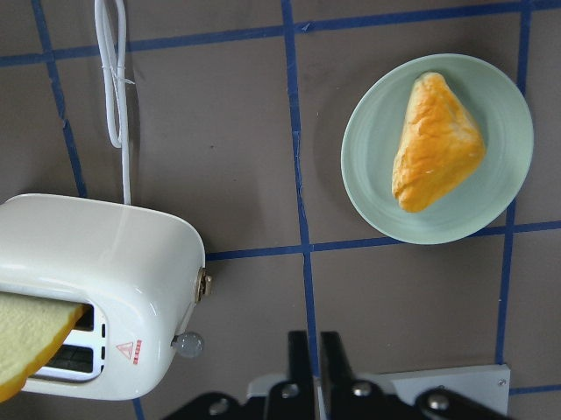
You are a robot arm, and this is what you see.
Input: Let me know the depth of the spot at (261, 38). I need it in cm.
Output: Around 40.3 cm
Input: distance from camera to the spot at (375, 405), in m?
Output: Around 0.106 m
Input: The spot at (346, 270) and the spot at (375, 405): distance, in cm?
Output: Around 38.3 cm
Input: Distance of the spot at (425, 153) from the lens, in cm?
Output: Around 39.1 cm
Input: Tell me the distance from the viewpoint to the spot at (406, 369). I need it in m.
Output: Around 0.531 m
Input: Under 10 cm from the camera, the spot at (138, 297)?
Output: No
